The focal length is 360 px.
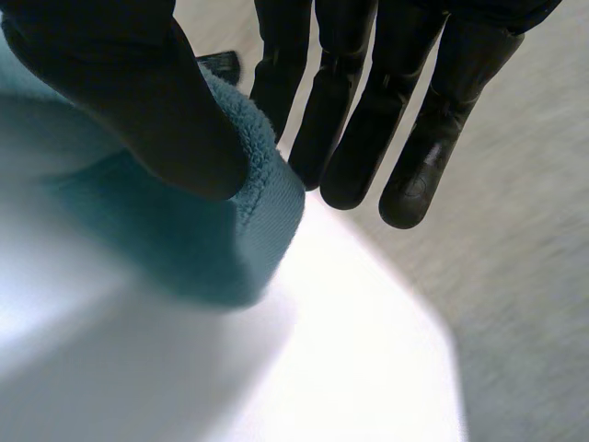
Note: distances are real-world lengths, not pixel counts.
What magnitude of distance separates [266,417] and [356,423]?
96mm

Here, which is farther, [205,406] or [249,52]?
[249,52]

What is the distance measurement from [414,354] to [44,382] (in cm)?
40.4

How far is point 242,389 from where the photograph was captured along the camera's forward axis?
21.9 centimetres

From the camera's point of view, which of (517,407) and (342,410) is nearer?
(342,410)

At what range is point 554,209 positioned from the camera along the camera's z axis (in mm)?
536

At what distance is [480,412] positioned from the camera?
0.631 m

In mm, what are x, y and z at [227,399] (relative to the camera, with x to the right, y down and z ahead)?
(-36, 104, 207)

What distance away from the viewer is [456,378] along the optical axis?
0.506 meters

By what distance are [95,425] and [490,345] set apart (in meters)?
0.628

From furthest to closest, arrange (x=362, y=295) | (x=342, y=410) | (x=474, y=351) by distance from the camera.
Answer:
(x=474, y=351) > (x=362, y=295) > (x=342, y=410)

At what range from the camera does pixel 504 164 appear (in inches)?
21.52

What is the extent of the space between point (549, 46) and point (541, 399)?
54.8 cm

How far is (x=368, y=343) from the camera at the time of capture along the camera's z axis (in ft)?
1.240

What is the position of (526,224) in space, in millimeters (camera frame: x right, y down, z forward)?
(361, 10, 552)

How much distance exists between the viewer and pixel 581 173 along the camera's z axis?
51.6 centimetres

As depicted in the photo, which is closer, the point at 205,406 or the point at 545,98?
the point at 205,406

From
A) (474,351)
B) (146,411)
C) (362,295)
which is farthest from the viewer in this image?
(474,351)

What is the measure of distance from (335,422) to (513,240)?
45.1cm

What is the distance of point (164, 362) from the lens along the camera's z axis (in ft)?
0.631

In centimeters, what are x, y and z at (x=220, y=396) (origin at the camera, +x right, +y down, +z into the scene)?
(-4.0, 10.1, 20.5)

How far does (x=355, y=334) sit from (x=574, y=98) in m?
0.457

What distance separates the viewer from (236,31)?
64.8cm
